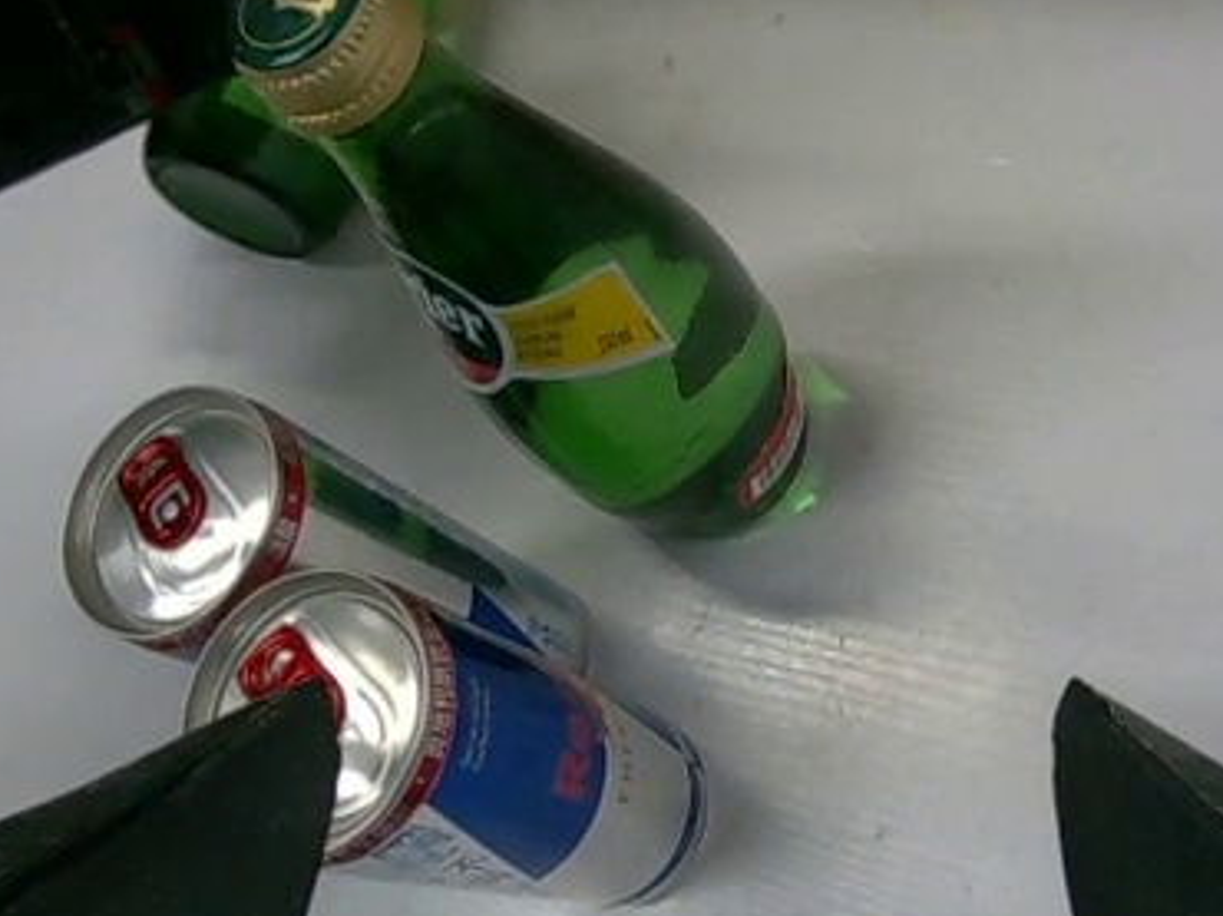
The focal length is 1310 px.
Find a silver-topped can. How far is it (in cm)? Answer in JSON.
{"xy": [497, 775], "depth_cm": 23.6}
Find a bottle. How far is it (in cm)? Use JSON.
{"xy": [599, 319], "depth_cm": 25.3}
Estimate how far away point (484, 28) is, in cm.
44.0
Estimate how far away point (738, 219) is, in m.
0.38
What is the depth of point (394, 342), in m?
0.41
